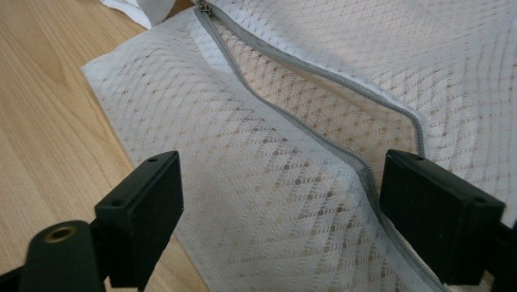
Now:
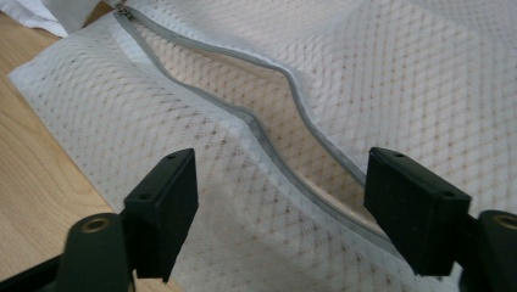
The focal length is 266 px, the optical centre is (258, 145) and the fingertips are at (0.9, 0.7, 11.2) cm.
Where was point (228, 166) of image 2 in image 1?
[322, 207]
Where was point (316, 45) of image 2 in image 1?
[438, 81]
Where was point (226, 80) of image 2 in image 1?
[320, 107]
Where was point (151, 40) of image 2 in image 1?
[233, 45]
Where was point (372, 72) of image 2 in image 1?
[510, 126]
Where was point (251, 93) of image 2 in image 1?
[351, 128]
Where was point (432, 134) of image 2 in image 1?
out of view
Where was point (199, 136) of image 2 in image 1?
[289, 167]
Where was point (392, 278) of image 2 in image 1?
out of view
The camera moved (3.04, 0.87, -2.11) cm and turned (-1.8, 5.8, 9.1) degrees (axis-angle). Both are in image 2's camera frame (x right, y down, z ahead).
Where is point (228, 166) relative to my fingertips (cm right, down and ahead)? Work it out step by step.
In image 1: (322, 207)
Lens distortion: small
Without the rotation = (322, 207) rotated by (1.8, -5.8, -9.1) degrees = (302, 189)
Parallax in x = 302 - 228 = 74 px
Pixels from centre = 302 - 258 = 44 px
Depth = (focal length * move right - pixels from centre * move ahead) / parallax = (266 * 3.04 - 44 * (-2.11)) / 74 = (808.64 - (-92.84)) / 74 = 901.48 / 74 = 12.2 cm
Right of the camera = (x - centre x) * depth / focal length = (228 - 258) * 12.2 / 266 = -1.4 cm
Down from the camera = (y - centre y) * depth / focal length = (166 - 145) * 12.2 / 266 = 1.0 cm
Offset = (right, down, depth) - fingertips = (-1.4, 1.0, 12.2) - (0.9, 0.7, 11.2) = (-2.3, 0.3, 1.0) cm
Would the fingertips close on that exact spot? maybe
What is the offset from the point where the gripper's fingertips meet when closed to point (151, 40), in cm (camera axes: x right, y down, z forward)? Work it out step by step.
In image 1: (233, 45)
Lens distortion: small
Without the rotation = (233, 45) rotated by (1.8, -5.8, -9.1) degrees = (188, 41)
Parallax in x = 188 - 151 = 37 px
Pixels from centre = 188 - 258 = -70 px
Depth = (focal length * move right - pixels from centre * move ahead) / parallax = (266 * 3.04 - (-70) * (-2.11)) / 37 = (808.64 - 147.7) / 37 = 660.94 / 37 = 17.9 cm
Right of the camera = (x - centre x) * depth / focal length = (151 - 258) * 17.9 / 266 = -7.2 cm
Down from the camera = (y - centre y) * depth / focal length = (40 - 145) * 17.9 / 266 = -7.1 cm
Offset = (right, down, depth) - fingertips = (-7.2, -7.1, 17.9) - (0.9, 0.7, 11.2) = (-8.1, -7.8, 6.7) cm
Would the fingertips close on that exact spot? no
